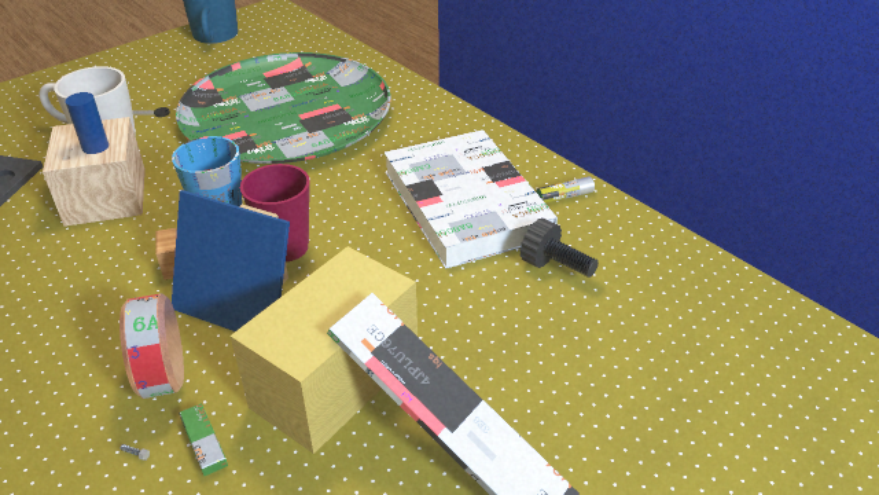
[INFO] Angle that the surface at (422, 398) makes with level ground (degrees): 25°
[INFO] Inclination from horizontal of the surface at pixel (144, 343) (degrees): 42°
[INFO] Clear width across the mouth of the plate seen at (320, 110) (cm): 26.7 centimetres
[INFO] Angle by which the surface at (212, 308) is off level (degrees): 65°
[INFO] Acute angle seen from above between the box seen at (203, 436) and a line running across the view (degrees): 60°
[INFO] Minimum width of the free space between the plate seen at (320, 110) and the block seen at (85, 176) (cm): 5.8 centimetres
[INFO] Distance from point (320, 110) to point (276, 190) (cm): 24.8 centimetres
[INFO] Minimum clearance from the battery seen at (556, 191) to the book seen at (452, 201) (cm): 1.2 centimetres
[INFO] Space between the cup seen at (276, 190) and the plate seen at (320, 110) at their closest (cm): 10.6 centimetres
